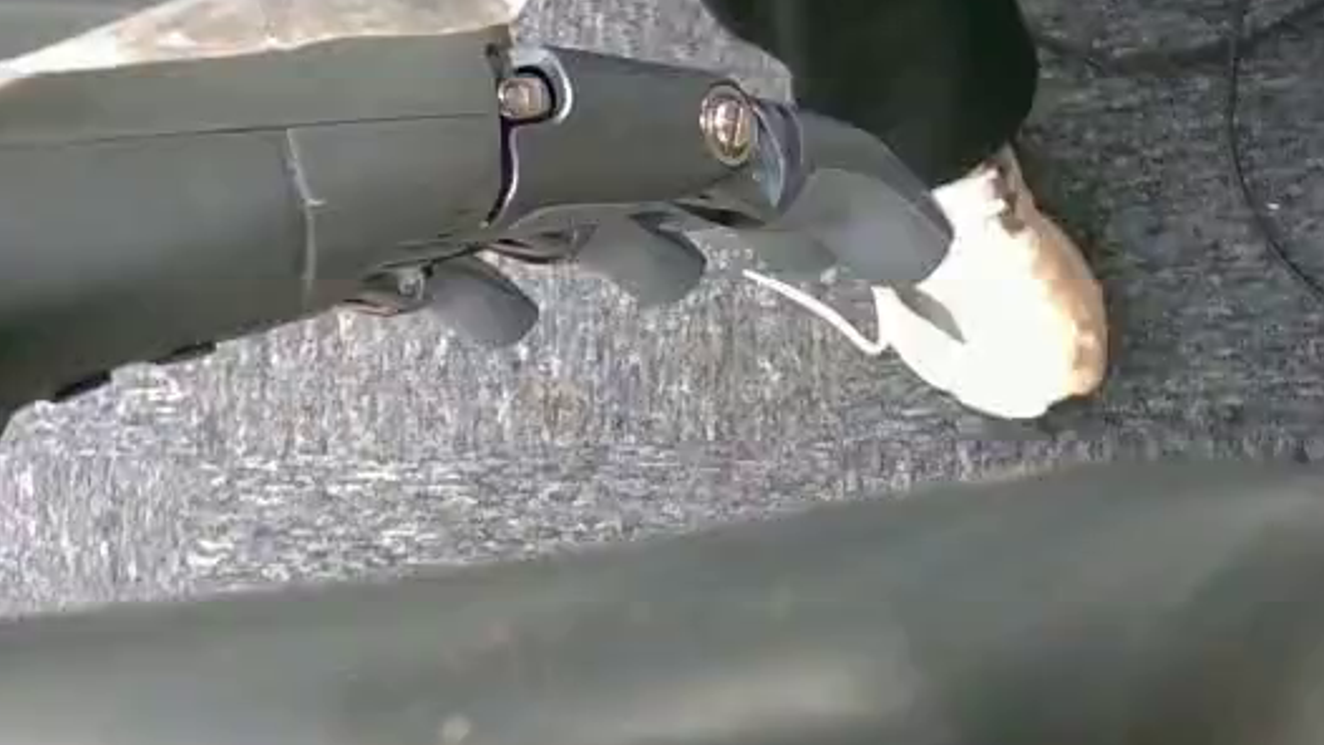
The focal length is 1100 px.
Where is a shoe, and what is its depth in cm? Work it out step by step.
Position in the image: (993, 325)
Endpoints: (910, 363), (1076, 249)
Size in pixels = sqrt((1076 - 910)^2 + (363 - 249)^2) = 201 px
Real size ≈ 10.6 cm
Distance from the camera = focal length * real size / size in pixels = 1100 * 10.6 / 201 = 58.0 cm
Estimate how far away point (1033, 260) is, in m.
0.577
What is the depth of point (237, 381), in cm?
83.7
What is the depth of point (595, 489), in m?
0.737
